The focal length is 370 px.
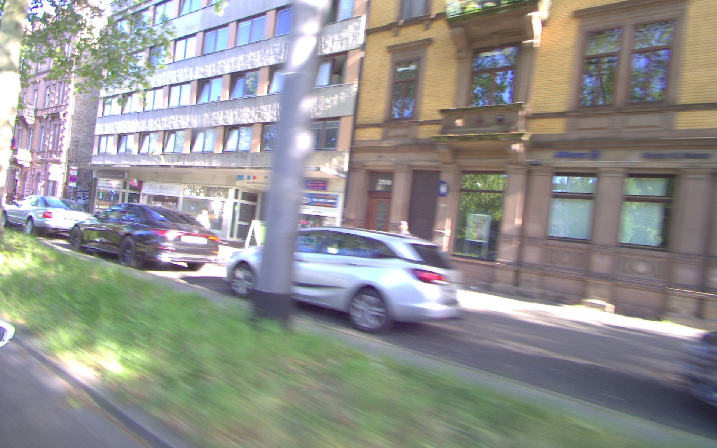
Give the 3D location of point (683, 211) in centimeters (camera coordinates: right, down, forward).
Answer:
(853, -57, 971)

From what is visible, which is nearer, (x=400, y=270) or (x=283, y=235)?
(x=283, y=235)

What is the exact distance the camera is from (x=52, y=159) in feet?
105

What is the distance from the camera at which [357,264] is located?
5.57m

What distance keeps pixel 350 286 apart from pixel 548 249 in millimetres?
8469

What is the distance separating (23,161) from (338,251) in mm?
42358

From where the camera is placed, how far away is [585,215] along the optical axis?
11.4 meters

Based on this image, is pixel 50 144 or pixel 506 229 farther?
pixel 50 144

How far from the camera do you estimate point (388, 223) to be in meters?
15.1

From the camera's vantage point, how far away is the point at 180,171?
67.5 feet

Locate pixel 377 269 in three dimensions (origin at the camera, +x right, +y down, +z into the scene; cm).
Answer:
(26, 50, 542)

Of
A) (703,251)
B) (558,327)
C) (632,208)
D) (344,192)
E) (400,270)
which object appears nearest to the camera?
(400,270)

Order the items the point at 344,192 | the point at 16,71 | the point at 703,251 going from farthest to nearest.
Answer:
the point at 344,192
the point at 703,251
the point at 16,71

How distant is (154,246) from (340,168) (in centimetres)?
893

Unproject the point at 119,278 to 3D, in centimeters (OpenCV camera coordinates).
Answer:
(-420, 74, 643)

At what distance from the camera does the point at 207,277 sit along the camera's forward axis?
348 inches

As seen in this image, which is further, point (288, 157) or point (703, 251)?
point (703, 251)

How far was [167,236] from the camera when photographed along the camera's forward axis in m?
8.03

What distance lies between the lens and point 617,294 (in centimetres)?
1049

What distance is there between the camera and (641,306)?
401 inches

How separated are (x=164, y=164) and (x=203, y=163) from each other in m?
3.95

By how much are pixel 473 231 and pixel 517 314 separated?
475 centimetres

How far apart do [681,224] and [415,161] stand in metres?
8.03
